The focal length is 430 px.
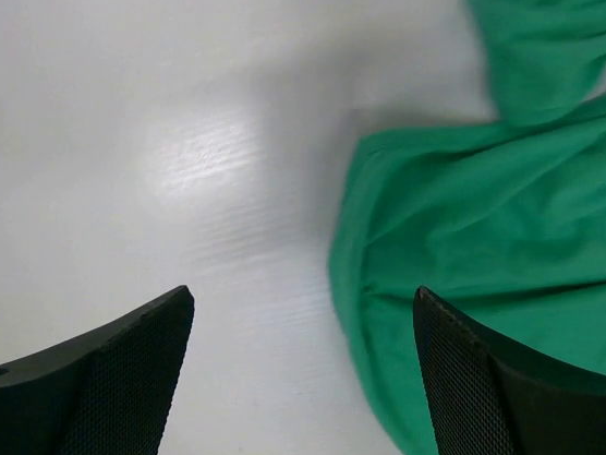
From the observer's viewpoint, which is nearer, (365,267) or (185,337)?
(185,337)

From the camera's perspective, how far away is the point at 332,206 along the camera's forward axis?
24.0 cm

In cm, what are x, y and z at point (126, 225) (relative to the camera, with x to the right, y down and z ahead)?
(-10.2, -0.1, 25.1)

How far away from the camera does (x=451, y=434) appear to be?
101 millimetres

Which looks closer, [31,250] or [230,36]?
[230,36]

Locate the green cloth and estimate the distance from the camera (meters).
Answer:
(514, 228), 0.228 meters

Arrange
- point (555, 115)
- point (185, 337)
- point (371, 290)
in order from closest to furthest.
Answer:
point (185, 337) < point (555, 115) < point (371, 290)

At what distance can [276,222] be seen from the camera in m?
0.245

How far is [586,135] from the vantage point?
0.206 metres

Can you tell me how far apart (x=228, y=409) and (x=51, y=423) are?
0.789 feet

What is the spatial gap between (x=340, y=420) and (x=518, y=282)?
15.1 cm

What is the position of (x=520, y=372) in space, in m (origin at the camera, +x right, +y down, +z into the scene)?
(0.039, 0.026, 0.074)

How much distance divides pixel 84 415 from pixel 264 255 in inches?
6.84

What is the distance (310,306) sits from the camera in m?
0.262

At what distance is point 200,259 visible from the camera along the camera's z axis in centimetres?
25.5

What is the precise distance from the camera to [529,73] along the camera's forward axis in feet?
0.669

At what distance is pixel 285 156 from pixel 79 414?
173mm

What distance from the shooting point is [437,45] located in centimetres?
20.9
